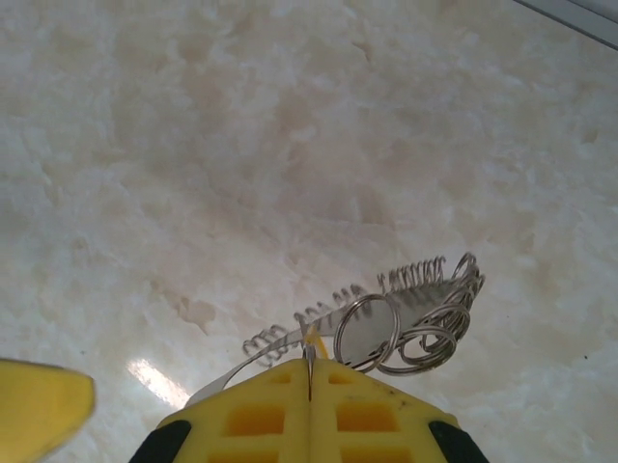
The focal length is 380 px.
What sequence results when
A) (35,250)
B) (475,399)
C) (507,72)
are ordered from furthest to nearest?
(35,250), (507,72), (475,399)

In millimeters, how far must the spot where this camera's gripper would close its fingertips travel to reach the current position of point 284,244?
278

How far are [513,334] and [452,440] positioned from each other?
0.326 metres

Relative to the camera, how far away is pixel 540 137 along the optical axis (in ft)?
1.150

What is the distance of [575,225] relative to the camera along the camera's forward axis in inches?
13.36

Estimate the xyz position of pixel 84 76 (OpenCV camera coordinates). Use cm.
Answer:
(-24.9, -17.6, 41.6)

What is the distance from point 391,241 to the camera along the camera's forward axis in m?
0.358

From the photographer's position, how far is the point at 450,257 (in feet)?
1.147

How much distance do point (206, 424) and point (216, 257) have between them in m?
0.322

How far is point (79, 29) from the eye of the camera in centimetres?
42.3

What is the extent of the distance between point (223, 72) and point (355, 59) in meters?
0.138

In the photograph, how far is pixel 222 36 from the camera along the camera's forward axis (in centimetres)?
40.1

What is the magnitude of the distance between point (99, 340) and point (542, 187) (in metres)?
0.453

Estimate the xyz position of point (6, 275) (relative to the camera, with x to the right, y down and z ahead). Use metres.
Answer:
(-0.324, 0.043, 0.402)

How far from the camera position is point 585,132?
13.63 inches

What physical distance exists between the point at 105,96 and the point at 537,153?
1.457 feet

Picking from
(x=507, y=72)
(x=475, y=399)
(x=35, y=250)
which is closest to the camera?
(x=475, y=399)

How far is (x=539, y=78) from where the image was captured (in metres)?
0.356

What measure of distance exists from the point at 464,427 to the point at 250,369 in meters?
0.200

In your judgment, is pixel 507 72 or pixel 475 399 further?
pixel 507 72

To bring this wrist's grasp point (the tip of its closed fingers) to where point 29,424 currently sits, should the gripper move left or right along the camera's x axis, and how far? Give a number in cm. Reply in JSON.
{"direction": "left", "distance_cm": 11.8}

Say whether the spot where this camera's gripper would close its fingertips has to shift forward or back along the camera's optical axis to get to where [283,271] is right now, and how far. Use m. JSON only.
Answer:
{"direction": "forward", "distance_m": 0.273}

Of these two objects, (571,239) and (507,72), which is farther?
(507,72)

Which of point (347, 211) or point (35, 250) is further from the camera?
point (35, 250)

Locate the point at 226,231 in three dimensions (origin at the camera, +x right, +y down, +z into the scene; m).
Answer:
(-0.082, -0.004, 0.378)

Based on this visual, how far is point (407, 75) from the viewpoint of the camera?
372 millimetres

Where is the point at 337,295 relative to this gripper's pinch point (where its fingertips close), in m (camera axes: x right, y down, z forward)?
(0.026, 0.021, 0.265)
